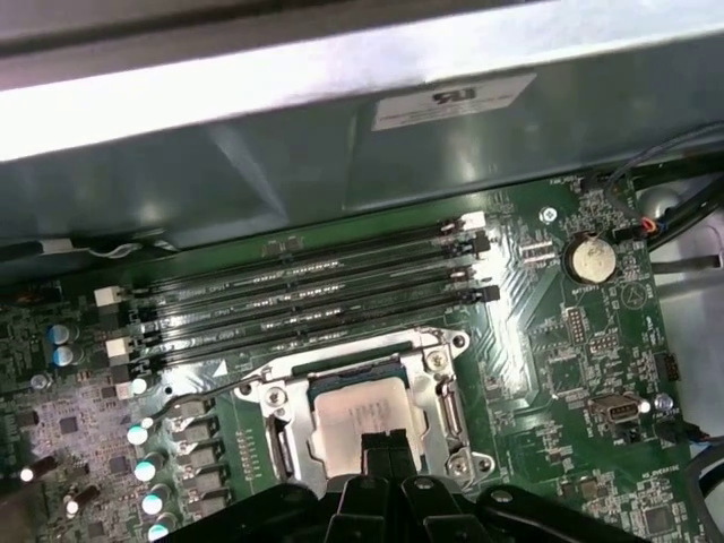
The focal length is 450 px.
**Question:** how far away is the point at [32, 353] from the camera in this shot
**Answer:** roughly 18.6 cm

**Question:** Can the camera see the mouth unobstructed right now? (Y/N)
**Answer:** N

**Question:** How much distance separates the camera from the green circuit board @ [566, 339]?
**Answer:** roughly 20.1 cm

